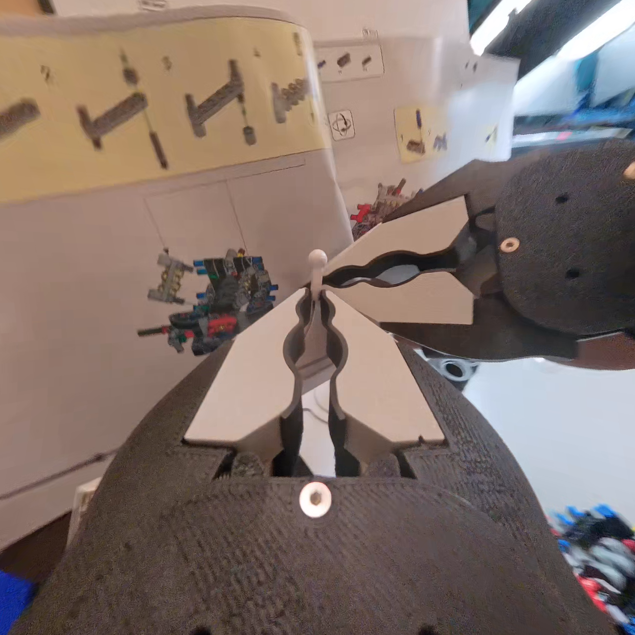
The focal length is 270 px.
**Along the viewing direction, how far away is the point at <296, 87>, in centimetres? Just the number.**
14.4

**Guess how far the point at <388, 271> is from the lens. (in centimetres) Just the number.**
16.6

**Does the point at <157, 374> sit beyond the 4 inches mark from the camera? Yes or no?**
yes

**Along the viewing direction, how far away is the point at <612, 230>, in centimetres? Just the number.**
8.8

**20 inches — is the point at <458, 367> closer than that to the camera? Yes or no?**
yes

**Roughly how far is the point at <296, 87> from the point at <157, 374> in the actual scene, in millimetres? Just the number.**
168

